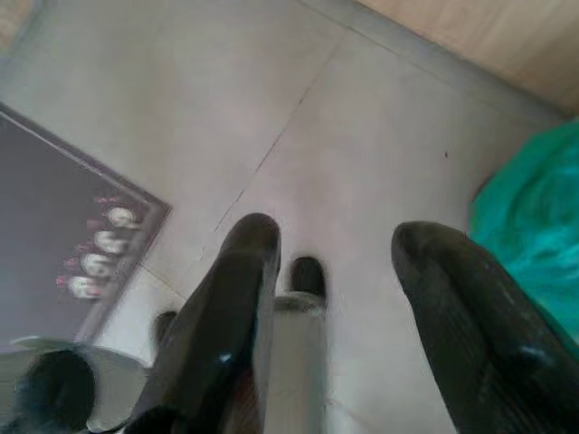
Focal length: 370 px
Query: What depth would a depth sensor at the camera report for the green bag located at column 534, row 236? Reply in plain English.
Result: Roughly 15.1 inches.
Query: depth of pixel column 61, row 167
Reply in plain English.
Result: Around 28.2 inches.
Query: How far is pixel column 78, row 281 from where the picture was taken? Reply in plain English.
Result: About 27.1 inches.
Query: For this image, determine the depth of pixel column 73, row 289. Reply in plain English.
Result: Somewhere near 27.2 inches.
